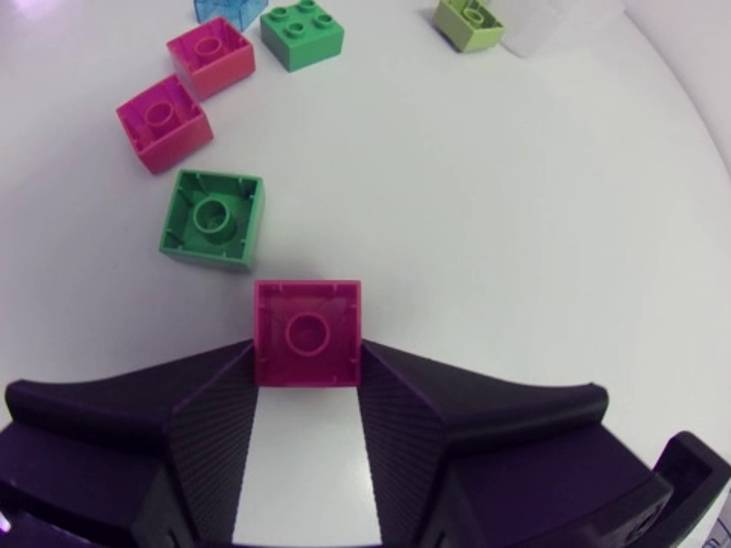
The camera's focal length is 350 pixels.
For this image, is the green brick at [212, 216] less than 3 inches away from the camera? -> nope
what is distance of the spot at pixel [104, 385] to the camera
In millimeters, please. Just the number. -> 44
